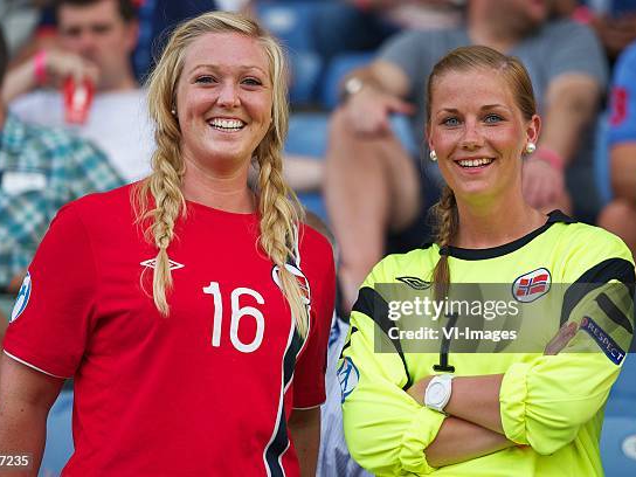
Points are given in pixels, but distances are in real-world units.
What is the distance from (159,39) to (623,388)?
4.52 feet

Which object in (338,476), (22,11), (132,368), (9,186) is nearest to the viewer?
(132,368)

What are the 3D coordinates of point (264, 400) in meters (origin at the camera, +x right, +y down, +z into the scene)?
(-0.09, 0.29, 3.92)

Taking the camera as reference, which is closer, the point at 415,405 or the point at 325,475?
the point at 415,405

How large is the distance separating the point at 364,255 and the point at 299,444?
3766mm

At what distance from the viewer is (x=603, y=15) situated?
9.39m

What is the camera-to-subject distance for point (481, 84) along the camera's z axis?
165 inches

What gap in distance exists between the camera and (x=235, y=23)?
4.24m

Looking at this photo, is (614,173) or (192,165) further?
(614,173)

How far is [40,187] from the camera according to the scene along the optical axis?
7.98 m

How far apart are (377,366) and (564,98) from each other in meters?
4.52

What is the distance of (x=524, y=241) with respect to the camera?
413 cm

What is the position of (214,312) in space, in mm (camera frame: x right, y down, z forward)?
(-182, 131, 3872)

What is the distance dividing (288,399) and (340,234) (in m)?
4.33

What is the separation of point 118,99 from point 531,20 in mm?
1762

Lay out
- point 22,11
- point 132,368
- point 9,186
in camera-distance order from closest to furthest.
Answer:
point 132,368
point 9,186
point 22,11

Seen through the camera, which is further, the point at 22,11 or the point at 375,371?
the point at 22,11

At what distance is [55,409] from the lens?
5.33 meters

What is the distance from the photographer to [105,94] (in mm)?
9192

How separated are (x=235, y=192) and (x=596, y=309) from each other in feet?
2.49

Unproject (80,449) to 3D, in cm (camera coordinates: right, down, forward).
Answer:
(-42, 37, 389)

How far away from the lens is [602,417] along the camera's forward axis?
4.11m

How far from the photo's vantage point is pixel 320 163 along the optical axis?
29.4 ft
